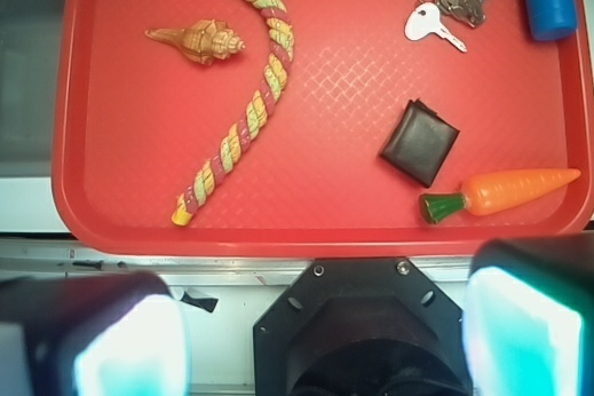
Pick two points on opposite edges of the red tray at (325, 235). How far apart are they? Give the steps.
True size ≈ 40.5 cm
Edge pixels: (61, 65), (589, 65)
Size in pixels = 589 - 61 = 528 px
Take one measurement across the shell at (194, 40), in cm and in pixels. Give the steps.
True size ≈ 2.8 cm
Edge pixels: (192, 24), (199, 63)
Size in pixels = sqrt((199 - 192)^2 + (63 - 24)^2) = 40 px
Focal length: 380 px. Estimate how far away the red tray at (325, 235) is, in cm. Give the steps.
Depth = focal length * true size / size in pixels = 380 * 40.5 / 528 = 29.1 cm
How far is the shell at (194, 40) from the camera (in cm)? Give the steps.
Depth = focal length * true size / size in pixels = 380 * 2.8 / 40 = 26.6 cm
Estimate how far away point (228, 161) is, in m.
0.28
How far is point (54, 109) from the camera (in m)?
0.30
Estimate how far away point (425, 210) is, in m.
0.27
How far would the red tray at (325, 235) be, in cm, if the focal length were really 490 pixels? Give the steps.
Depth = focal length * true size / size in pixels = 490 * 40.5 / 528 = 37.6 cm
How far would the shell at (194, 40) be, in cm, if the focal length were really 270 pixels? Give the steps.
Depth = focal length * true size / size in pixels = 270 * 2.8 / 40 = 18.9 cm
